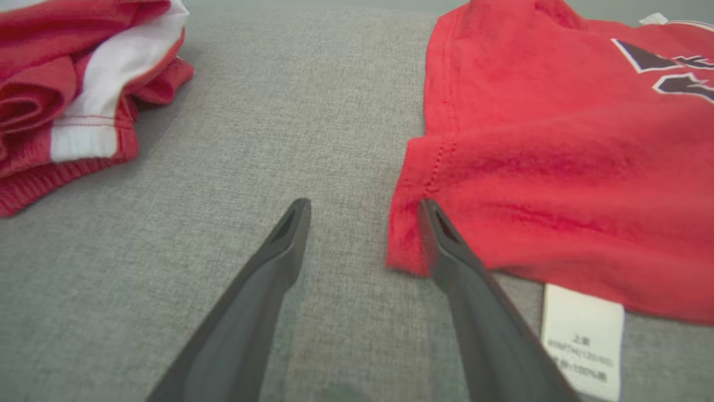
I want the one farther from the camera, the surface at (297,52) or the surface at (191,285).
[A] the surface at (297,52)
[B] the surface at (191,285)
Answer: [A]
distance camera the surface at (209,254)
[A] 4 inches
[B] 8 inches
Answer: [A]
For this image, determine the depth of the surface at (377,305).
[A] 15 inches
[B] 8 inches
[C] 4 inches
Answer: [C]
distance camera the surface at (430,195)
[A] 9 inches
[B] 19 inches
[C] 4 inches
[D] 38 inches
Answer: [C]
